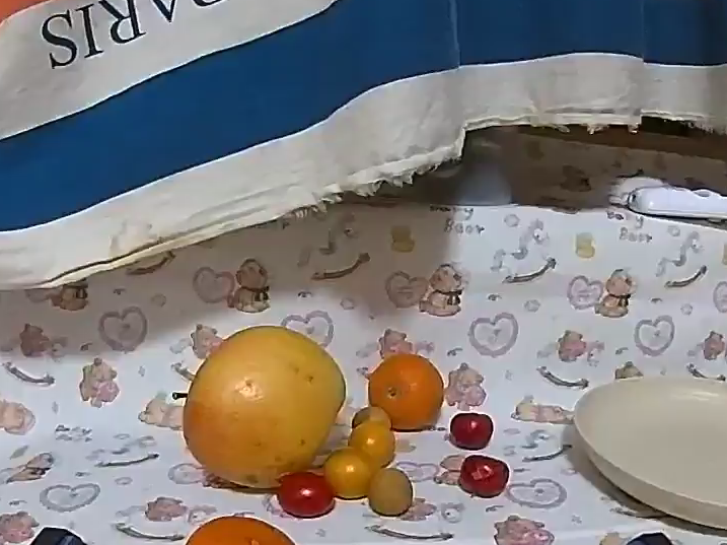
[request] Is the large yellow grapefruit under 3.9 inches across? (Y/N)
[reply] Y.
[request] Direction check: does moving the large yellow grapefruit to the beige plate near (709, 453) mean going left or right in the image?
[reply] Right.
